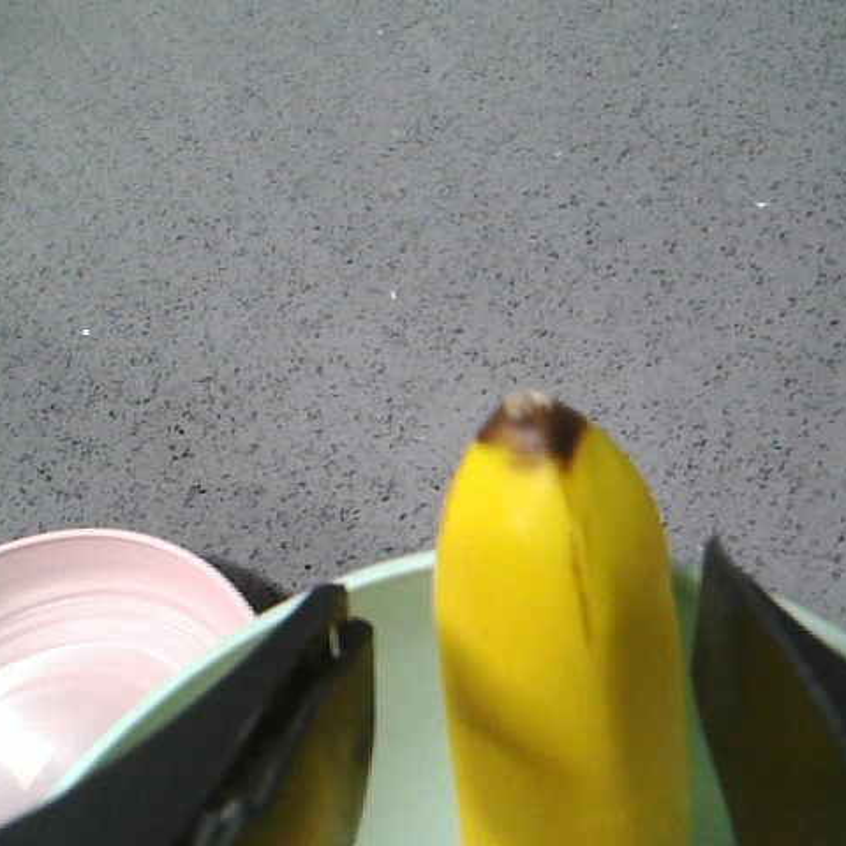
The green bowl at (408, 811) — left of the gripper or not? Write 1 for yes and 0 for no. 1
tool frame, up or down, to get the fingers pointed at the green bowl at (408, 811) down
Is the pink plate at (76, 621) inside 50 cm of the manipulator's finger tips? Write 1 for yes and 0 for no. 1
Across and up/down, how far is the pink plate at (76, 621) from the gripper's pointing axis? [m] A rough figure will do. left 0.15; down 0.10
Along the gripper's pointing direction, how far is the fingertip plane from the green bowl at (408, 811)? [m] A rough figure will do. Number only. 0.06
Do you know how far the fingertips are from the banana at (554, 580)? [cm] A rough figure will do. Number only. 1
